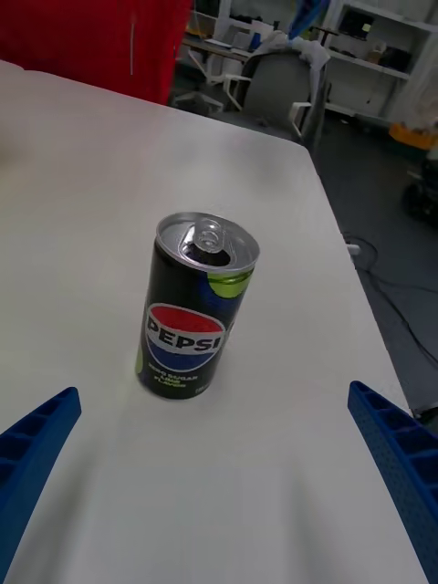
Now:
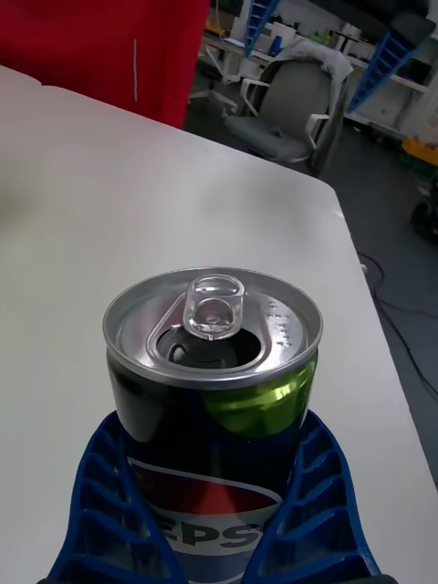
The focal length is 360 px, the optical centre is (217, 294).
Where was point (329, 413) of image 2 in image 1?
[288, 291]
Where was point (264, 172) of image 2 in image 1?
[237, 134]
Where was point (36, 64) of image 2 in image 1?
[20, 52]
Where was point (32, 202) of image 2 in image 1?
[21, 149]
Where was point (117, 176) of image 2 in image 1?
[98, 134]
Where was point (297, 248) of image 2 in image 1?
[265, 186]
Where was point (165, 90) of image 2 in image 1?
[142, 69]
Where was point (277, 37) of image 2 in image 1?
[256, 34]
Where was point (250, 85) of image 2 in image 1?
[232, 81]
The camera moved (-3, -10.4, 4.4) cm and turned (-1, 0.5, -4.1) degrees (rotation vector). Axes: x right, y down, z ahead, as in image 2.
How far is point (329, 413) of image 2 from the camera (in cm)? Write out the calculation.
Same point in image 1: (288, 291)
Lens distortion: small
Corrected for the turn = (288, 291) rotated by (1, -0.5, 4.1) degrees = (285, 290)
Parallax in y = 290 - 413 = -123 px
Pixels from centre = 290 - 294 = -4 px
Depth = (focal length * move down - pixels from centre * move ahead) / parallax = (360 * (-10.4) - (-4) * 4.4) / (-123) = (-3744 - (-17.6)) / (-123) = -3726.4 / (-123) = 30.3 cm
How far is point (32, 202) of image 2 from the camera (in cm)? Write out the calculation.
Same point in image 1: (21, 149)
Lens distortion: small
Corrected for the turn = (21, 149) rotated by (1, -0.5, 4.1) degrees = (27, 127)
Parallax in y = 127 - 202 = -75 px
Pixels from centre = 127 - 294 = -167 px
Depth = (focal length * move down - pixels from centre * move ahead) / parallax = (360 * (-10.4) - (-167) * 4.4) / (-75) = (-3744 - (-734.8)) / (-75) = -3009.2 / (-75) = 40.1 cm
